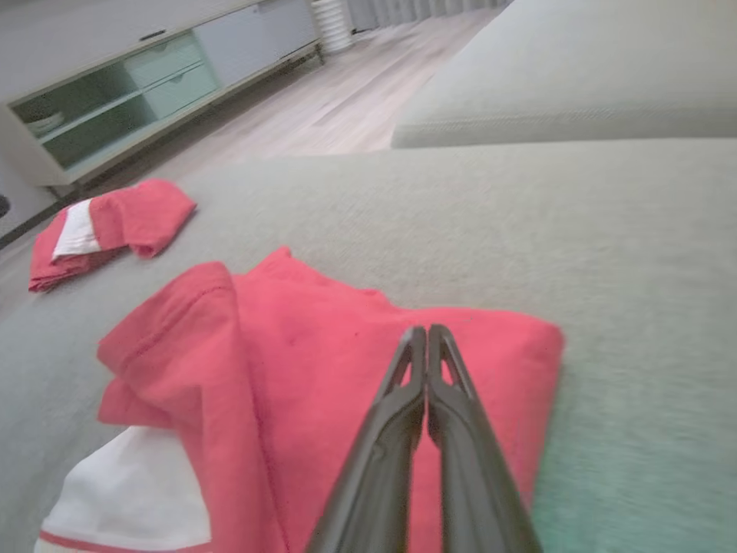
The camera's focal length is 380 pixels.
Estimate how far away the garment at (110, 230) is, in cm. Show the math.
True span ≈ 17.4 cm
Edges: (32, 255), (195, 204)
Span in the image = √((195 − 32)² + (255 − 204)²) = 171 px
Distance from the camera = focal length × true span ÷ span in the image = 380 × 17.4 ÷ 171 = 38.7 cm
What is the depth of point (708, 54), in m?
0.461
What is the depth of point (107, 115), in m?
1.785
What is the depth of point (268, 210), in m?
0.364
